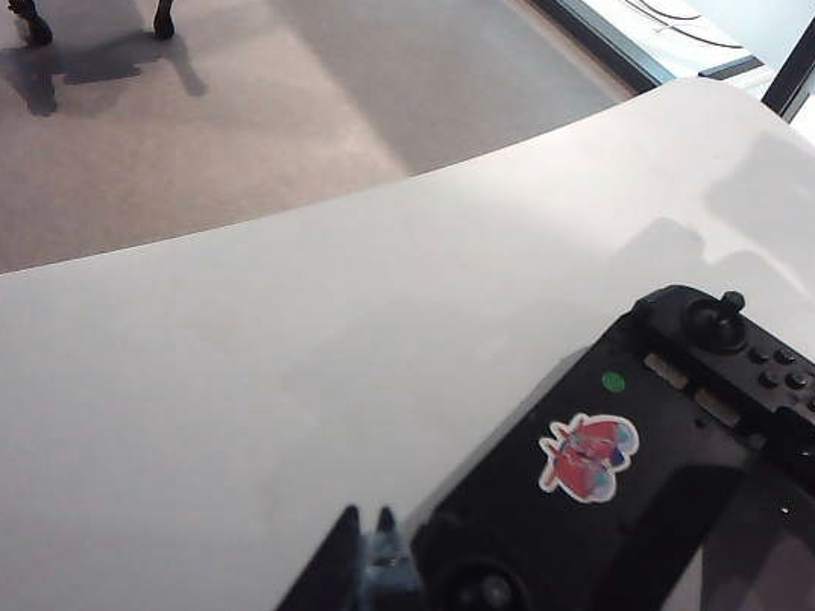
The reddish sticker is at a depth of 11.1 inches.
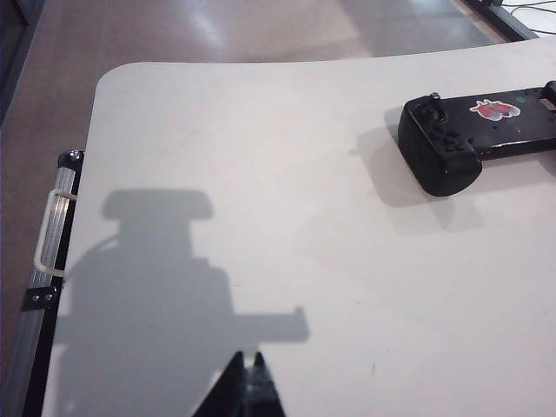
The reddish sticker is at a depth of 15.9 inches.
